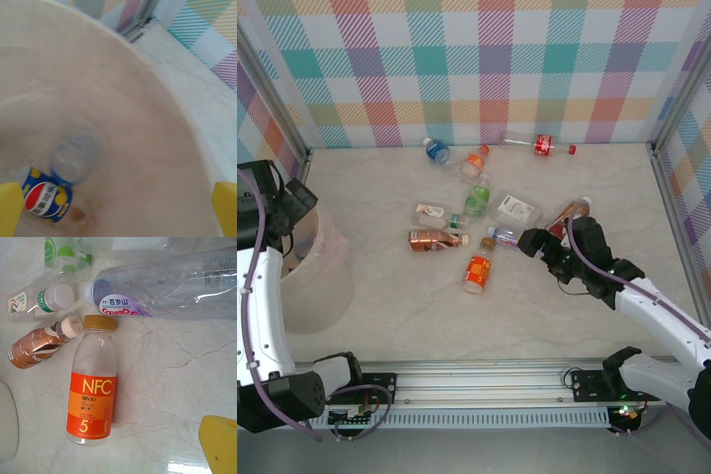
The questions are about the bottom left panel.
**Question:** In 3D, how far are the fingertips from the orange-labelled NFC bottle seen at (90, 401) (inches)? Leave out the unit.
**Answer:** 5.8

**Question:** What forward distance along the approach axis separates the fingertips from the copper-coloured bottle seen at (35, 350) (inches)? Leave out the unit.
**Answer:** 9.2

**Question:** The copper-coloured bottle seen at (35, 350) sideways from the fingers: how far (inches)? Leave out the unit. Positive means left.
**Answer:** +4.0

